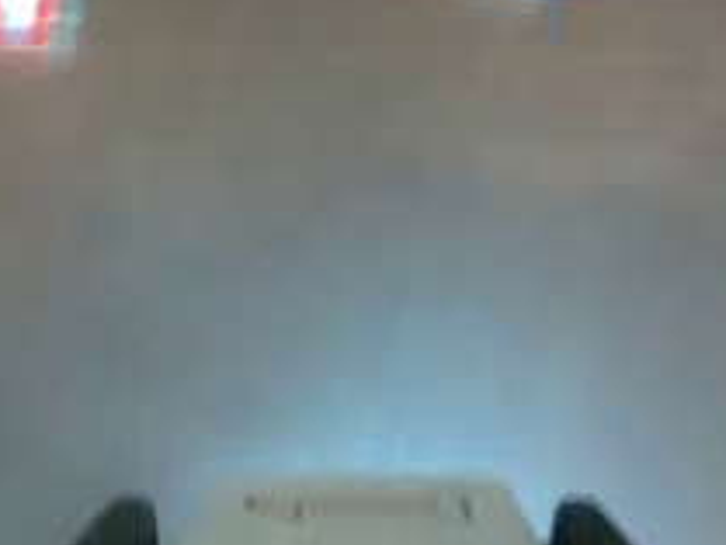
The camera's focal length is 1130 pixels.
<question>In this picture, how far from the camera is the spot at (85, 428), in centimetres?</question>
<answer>31.9 cm.</answer>
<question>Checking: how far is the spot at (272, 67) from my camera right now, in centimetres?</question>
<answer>30.2 cm.</answer>
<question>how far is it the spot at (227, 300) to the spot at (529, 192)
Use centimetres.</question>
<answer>8.8 cm.</answer>
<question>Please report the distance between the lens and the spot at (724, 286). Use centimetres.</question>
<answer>31.6 cm.</answer>
